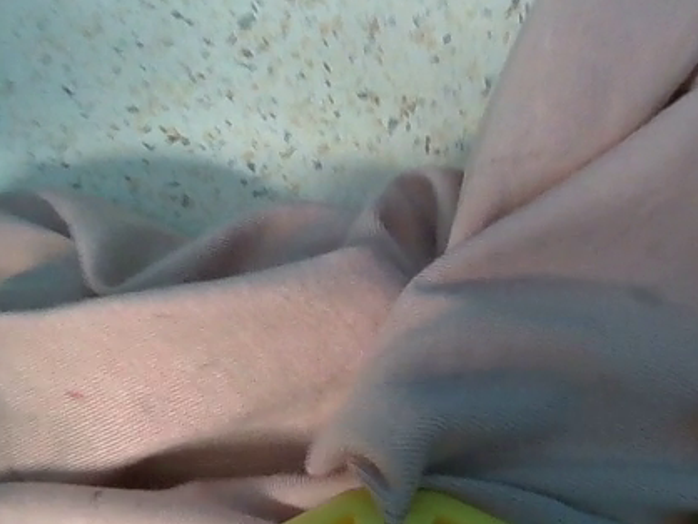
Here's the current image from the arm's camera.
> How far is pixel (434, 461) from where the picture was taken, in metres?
Roughly 0.094 m.
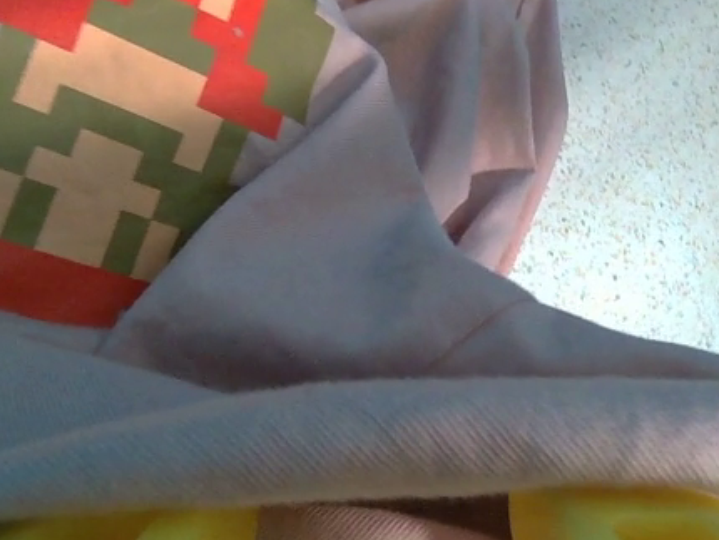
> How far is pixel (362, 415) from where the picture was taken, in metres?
Roughly 0.068 m.
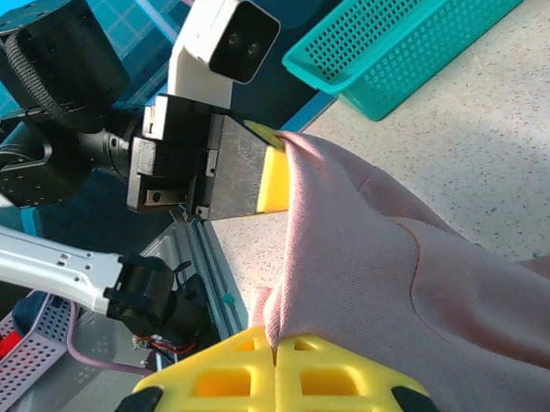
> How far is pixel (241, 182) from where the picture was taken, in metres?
Roughly 0.192 m.
